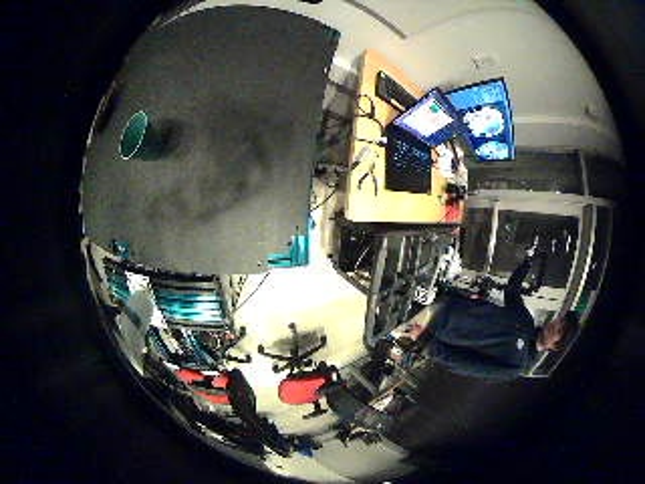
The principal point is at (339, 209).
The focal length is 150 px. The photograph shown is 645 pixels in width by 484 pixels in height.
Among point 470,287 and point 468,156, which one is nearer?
point 470,287

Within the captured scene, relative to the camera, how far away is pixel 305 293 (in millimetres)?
1166

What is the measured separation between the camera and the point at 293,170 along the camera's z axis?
364 mm

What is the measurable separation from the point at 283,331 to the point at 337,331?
2.082ft

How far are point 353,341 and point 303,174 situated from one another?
2.151 metres

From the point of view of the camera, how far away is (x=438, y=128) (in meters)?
0.621

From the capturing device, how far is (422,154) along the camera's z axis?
732 millimetres

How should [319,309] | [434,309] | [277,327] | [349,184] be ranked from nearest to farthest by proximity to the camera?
[349,184] < [434,309] < [277,327] < [319,309]

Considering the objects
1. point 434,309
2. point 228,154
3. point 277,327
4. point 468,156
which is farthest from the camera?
point 468,156

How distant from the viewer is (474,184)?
1918 millimetres

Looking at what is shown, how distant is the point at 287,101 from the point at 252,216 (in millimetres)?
312

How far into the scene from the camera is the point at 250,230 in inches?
11.91

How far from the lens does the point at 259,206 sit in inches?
12.37

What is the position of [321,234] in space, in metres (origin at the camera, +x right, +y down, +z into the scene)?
(-0.289, 0.258, 1.277)

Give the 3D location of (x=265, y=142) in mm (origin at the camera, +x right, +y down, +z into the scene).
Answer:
(-217, -151, 316)

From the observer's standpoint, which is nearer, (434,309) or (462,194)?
(434,309)

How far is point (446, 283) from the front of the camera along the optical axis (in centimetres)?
93.9

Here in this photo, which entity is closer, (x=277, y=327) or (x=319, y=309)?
(x=277, y=327)

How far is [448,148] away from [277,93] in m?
1.233

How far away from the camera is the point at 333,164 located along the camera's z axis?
4.022 ft

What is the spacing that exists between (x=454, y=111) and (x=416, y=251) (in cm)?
62.2

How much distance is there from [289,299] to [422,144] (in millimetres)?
1473

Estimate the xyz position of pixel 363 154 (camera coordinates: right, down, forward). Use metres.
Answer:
(0.029, -0.169, 0.490)
